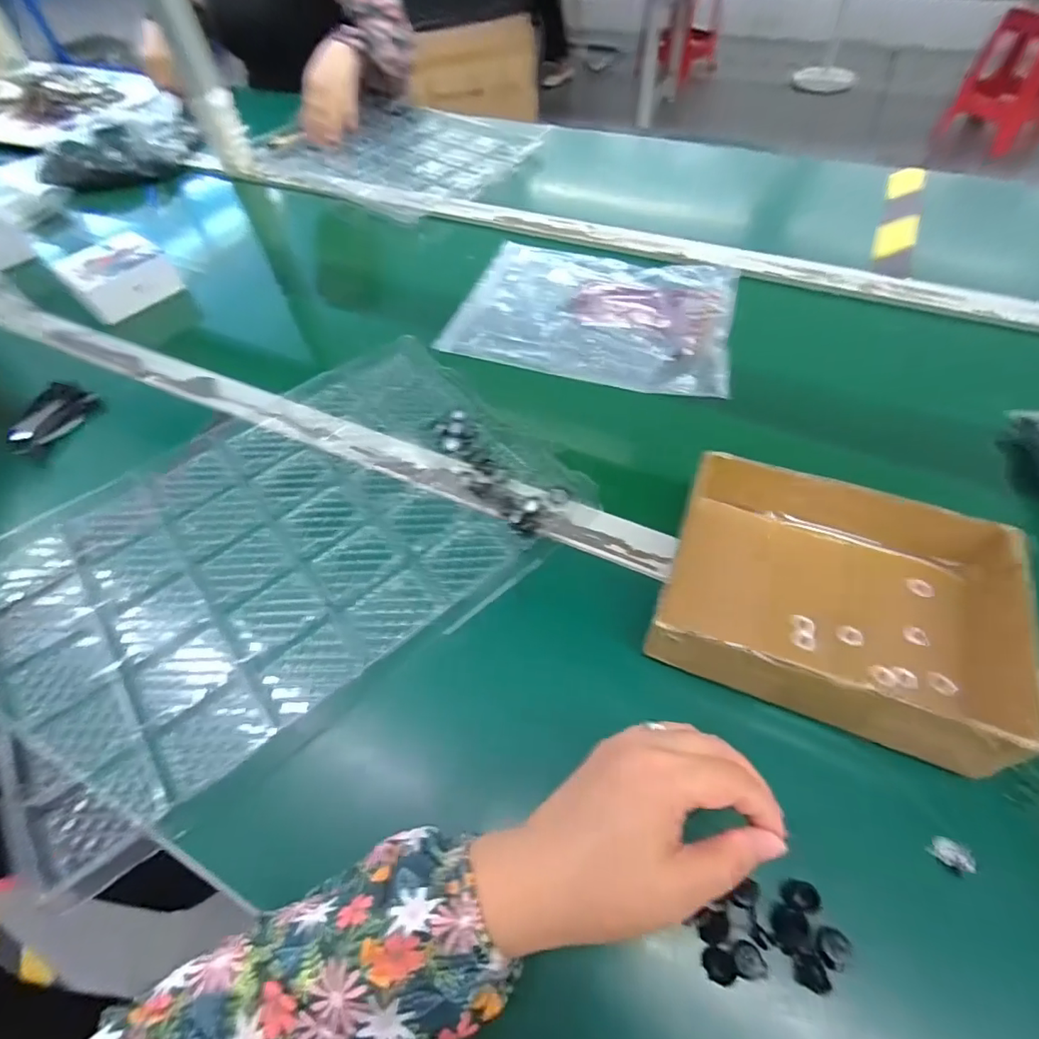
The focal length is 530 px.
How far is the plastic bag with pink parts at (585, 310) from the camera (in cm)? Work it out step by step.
Endpoints: (436, 338), (731, 375)
Actual size ~ 33.4 cm
Size in the image = sqrt((731 - 436)**2 + (375 - 338)**2) = 297 px
Depth = focal length * actual size / size in the image = 530 * 33.4 / 297 = 59.6 cm
